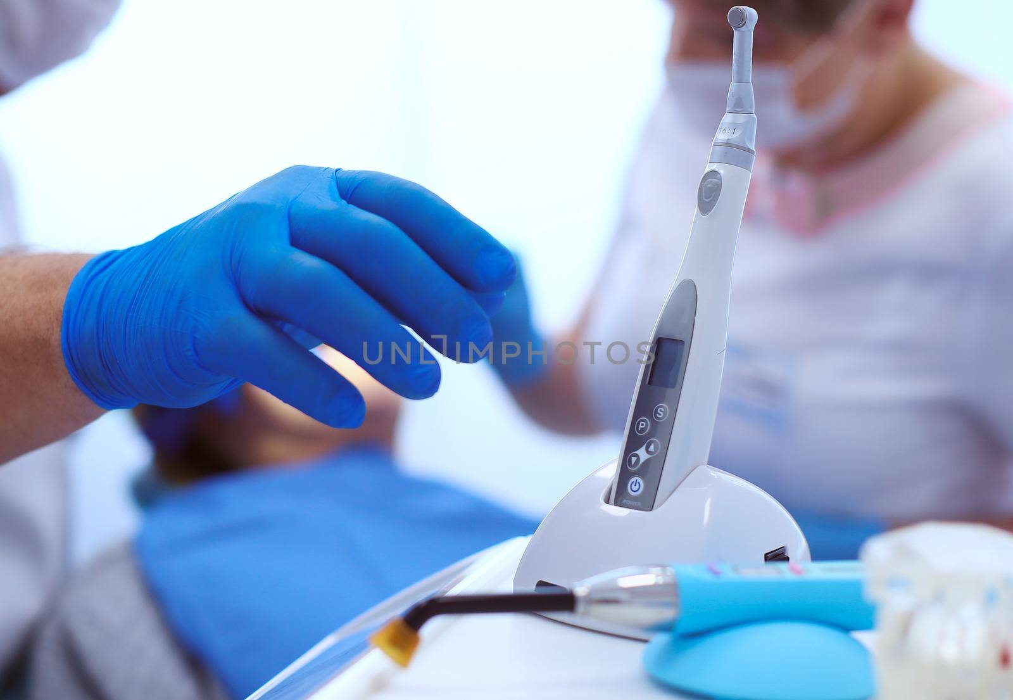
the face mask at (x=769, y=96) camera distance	843 millimetres
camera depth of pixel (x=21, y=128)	1214 millimetres
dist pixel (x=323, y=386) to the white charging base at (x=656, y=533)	152 millimetres
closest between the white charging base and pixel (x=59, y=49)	The white charging base
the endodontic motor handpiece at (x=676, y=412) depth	450 millimetres
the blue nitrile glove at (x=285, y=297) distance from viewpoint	475 millimetres
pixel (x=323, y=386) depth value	493 millimetres
